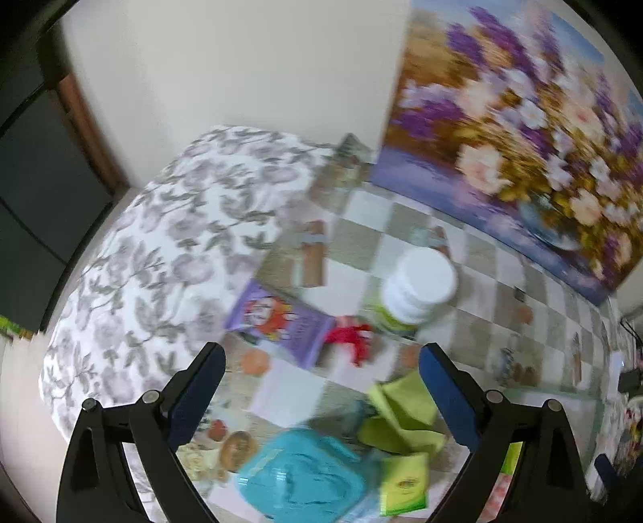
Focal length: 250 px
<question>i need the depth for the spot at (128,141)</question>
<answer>25.5 in</answer>
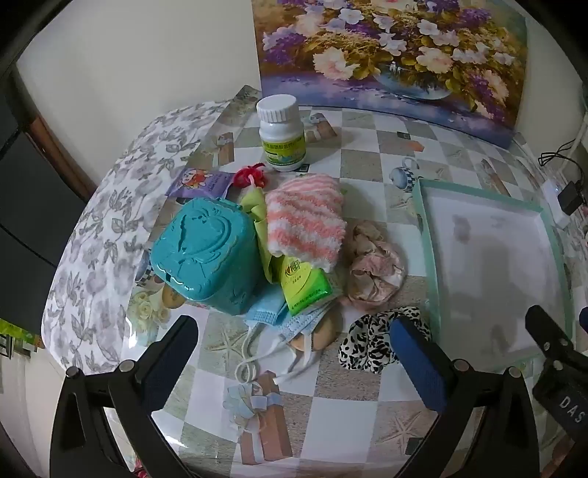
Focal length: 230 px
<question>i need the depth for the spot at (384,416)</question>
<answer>6.3 in</answer>
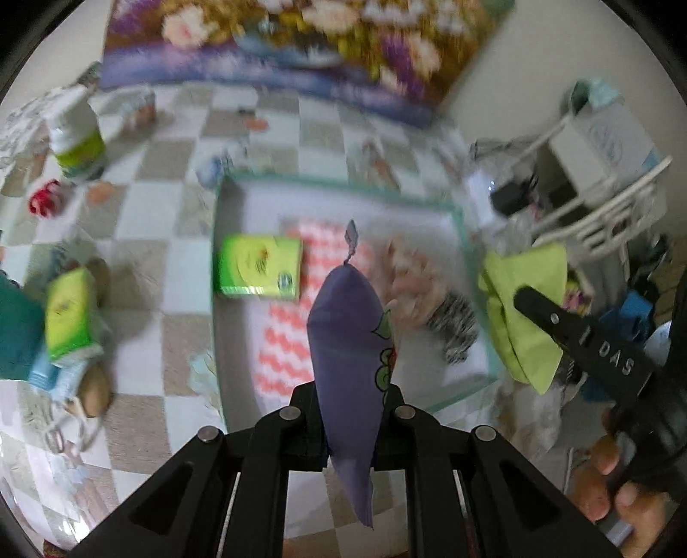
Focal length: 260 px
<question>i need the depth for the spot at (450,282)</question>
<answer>12.3 in</answer>
